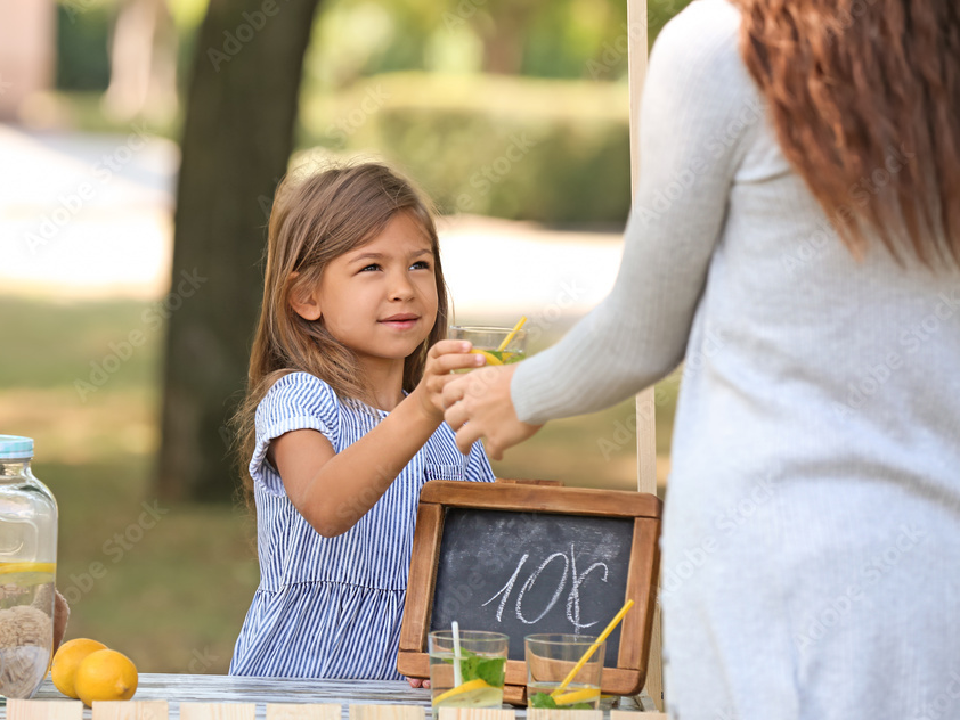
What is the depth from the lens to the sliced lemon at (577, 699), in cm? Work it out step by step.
Opposite edges: (547, 695), (599, 695)
Real size parallel to the image plane ≈ 5.4 cm
Apparent size = 599 - 547 = 52 px
Focal length ≈ 3840 px
Distance = focal length * real size / apparent size = 3840 * 5.4 / 52 = 398.8 cm
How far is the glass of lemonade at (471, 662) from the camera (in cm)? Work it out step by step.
Opposite edges: (468, 630), (468, 707)
Real size parallel to the image plane ≈ 8.0 cm
Apparent size = 707 - 630 = 77 px
Distance = focal length * real size / apparent size = 3840 * 8.0 / 77 = 399.0 cm
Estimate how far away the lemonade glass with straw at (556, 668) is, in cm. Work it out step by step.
Opposite edges: (525, 662), (604, 662)
Real size parallel to the image plane ≈ 8.2 cm
Apparent size = 604 - 525 = 79 px
Distance = focal length * real size / apparent size = 3840 * 8.2 / 79 = 398.6 cm
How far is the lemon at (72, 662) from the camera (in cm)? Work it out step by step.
Opposite edges: (93, 639), (60, 691)
Real size parallel to the image plane ≈ 6.5 cm
Apparent size = sqrt((93 - 60)^2 + (691 - 639)^2) = 62 px
Distance = focal length * real size / apparent size = 3840 * 6.5 / 62 = 402.6 cm
